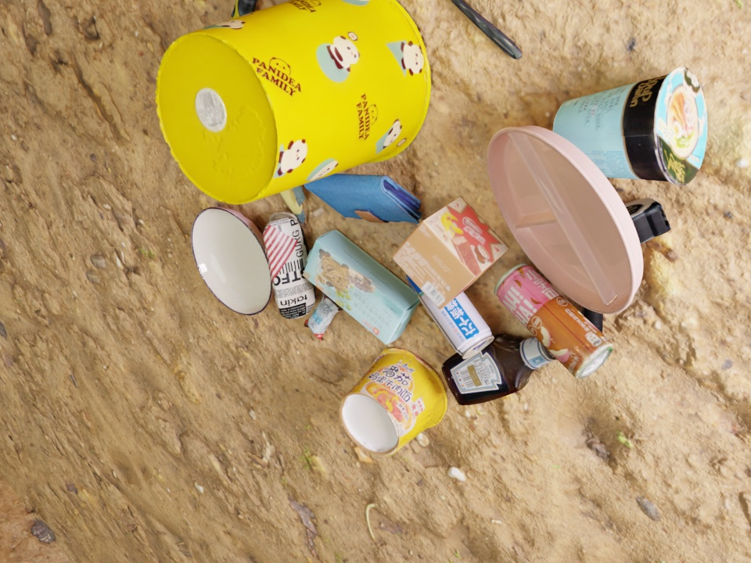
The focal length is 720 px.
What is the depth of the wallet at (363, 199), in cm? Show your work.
Edge pixels: (313, 193), (418, 199)
True size ≈ 14.0 cm
Size in pixels = √((418 − 313)² + (199 − 193)²) = 105 px
Depth = focal length × true size ÷ size in pixels = 720 × 14.0 ÷ 105 = 96.0 cm
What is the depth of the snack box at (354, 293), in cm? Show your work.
Edge pixels: (310, 249), (407, 324)
True size ≈ 17.8 cm
Size in pixels = √((407 − 310)² + (324 − 249)²) = 123 px
Depth = focal length × true size ÷ size in pixels = 720 × 17.8 ÷ 123 = 104.2 cm
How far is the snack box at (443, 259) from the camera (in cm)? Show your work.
Edge pixels: (416, 284), (483, 222)
True size ≈ 11.5 cm
Size in pixels = √((483 − 416)² + (284 − 222)²) = 91 px
Depth = focal length × true size ÷ size in pixels = 720 × 11.5 ÷ 91 = 91.0 cm
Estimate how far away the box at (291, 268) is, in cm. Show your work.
Edge pixels: (278, 213), (299, 318)
True size ≈ 16.7 cm
Size in pixels = √((299 − 278)² + (318 − 213)²) = 107 px
Depth = focal length × true size ÷ size in pixels = 720 × 16.7 ÷ 107 = 112.4 cm
